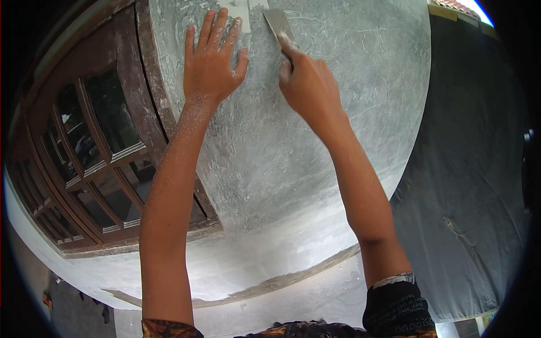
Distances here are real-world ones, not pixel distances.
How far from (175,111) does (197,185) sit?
21.4 centimetres

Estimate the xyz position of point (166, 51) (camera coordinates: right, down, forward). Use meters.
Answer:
(-0.172, -0.202, 0.195)

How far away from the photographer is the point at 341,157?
21.4 centimetres

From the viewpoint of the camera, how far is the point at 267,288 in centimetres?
114.2

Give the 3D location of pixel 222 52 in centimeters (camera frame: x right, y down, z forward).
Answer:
(-7.2, -18.2, 20.6)

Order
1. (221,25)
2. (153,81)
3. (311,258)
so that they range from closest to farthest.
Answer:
(221,25) → (153,81) → (311,258)

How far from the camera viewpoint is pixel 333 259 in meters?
1.21

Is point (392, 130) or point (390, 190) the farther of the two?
point (390, 190)

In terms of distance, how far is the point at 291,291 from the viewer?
126.1 centimetres

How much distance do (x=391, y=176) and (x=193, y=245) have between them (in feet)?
2.95

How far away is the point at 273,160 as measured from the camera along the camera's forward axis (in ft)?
1.34

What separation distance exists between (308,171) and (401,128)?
438 millimetres

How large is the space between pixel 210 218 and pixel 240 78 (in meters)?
0.41

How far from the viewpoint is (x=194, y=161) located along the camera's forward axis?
23.6 centimetres

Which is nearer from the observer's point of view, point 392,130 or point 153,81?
point 153,81

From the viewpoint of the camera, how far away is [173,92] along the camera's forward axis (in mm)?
244

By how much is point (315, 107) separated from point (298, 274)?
4.169 feet

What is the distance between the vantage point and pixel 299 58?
0.630 feet

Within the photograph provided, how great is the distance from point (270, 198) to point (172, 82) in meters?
0.38

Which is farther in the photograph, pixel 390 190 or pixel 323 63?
pixel 390 190

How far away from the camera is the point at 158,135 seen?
12.09 inches

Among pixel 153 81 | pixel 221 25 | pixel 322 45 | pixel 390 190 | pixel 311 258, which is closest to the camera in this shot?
pixel 221 25

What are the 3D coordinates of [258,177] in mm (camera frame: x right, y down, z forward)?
(-30, 11, 427)
